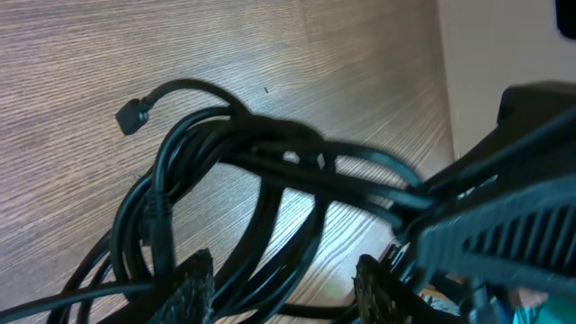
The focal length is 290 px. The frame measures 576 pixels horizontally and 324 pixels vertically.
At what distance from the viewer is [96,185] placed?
21.6cm

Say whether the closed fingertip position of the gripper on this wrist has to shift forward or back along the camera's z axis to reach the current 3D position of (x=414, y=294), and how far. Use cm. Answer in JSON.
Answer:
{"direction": "back", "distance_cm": 2.8}

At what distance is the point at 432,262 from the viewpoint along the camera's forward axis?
94 mm

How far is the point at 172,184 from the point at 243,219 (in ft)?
0.621

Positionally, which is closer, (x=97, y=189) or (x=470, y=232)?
(x=470, y=232)

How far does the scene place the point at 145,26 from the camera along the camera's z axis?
0.234m

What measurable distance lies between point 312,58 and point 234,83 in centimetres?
12.9

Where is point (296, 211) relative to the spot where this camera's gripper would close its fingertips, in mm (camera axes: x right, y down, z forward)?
(11, 28, 271)

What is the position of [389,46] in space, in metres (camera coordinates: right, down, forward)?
(0.176, -0.204, 0.510)

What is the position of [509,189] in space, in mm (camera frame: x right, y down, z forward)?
(66, 8, 86)

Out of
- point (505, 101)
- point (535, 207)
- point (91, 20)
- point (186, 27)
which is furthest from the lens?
point (186, 27)

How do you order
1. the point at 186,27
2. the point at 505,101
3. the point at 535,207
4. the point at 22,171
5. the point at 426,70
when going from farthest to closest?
1. the point at 426,70
2. the point at 186,27
3. the point at 22,171
4. the point at 505,101
5. the point at 535,207

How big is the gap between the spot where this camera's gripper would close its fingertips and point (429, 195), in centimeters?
5.4

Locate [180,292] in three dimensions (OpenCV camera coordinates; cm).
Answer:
(-2.5, 3.0, 6.7)

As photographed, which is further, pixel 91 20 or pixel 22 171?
pixel 91 20

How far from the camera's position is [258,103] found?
12.53 inches

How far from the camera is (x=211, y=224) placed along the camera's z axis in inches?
11.17

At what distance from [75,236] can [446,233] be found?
9.30 inches

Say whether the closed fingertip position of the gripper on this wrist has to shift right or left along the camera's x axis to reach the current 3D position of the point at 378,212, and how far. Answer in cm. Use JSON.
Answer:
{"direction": "right", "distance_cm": 3.1}

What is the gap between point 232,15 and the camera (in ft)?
0.952

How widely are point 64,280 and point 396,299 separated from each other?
0.775 ft

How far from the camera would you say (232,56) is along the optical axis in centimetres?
29.2

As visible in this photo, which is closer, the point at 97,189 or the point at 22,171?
the point at 22,171

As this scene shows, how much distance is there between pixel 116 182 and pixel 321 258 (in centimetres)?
28.1

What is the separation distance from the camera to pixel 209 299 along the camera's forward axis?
0.297ft

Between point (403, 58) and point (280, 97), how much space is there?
333 mm

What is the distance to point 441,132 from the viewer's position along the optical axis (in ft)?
2.312
